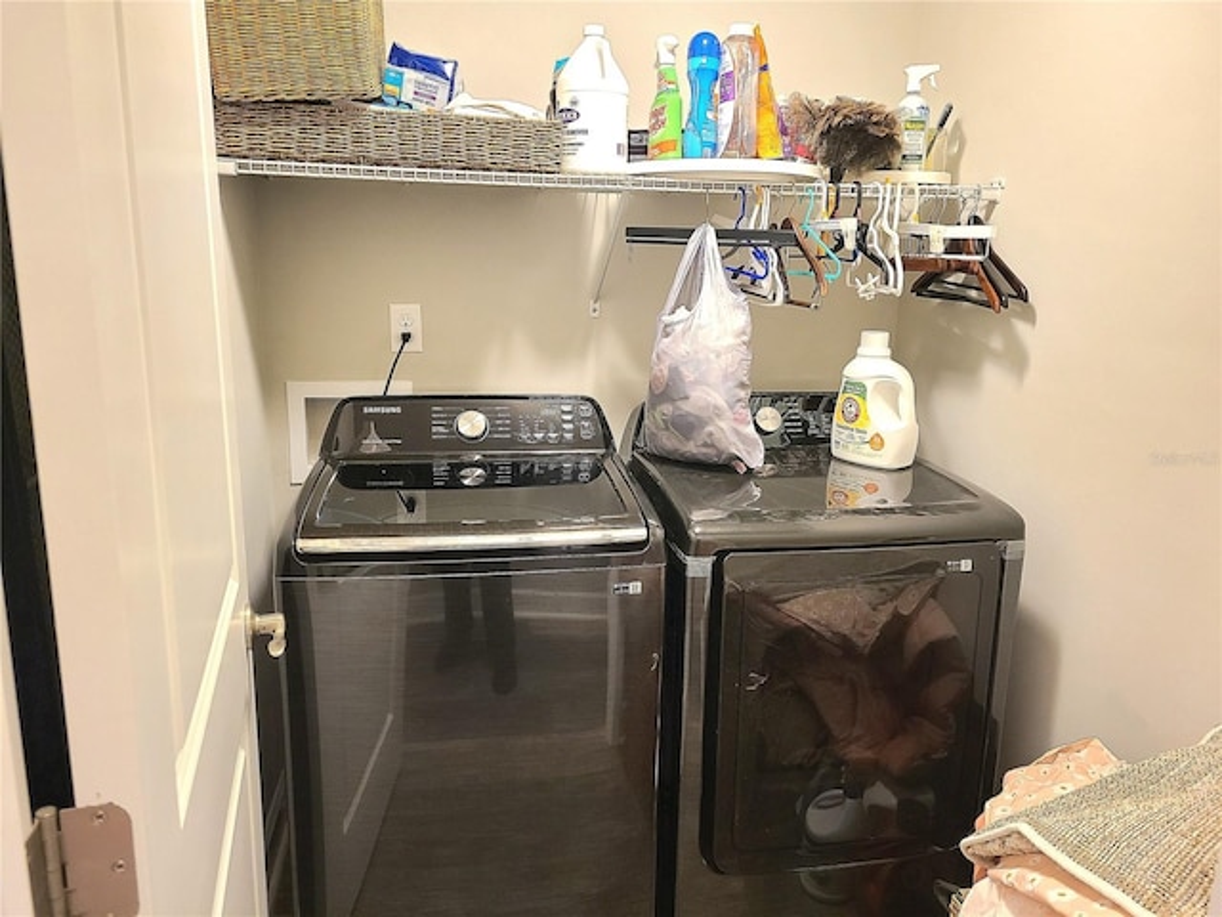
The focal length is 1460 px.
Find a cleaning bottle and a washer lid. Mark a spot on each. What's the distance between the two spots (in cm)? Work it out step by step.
Cleaning bottle: pixel (592, 107), depth ≈ 291.7 cm
Washer lid: pixel (468, 507), depth ≈ 275.0 cm
Gap across the image ≈ 82.2 cm
Depth gap = 291.7 - 275.0 = 16.7 cm
Total distance = sqrt(gap across the image^2 + depth gap^2) = sqrt(82.2^2 + 16.7^2) = 83.9 cm
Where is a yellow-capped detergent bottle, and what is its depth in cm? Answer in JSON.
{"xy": [875, 407], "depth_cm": 307.4}
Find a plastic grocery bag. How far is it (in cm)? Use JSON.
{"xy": [701, 367], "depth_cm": 290.2}
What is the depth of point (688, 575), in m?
2.693
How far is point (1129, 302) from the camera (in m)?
2.692
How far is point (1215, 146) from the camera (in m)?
2.510
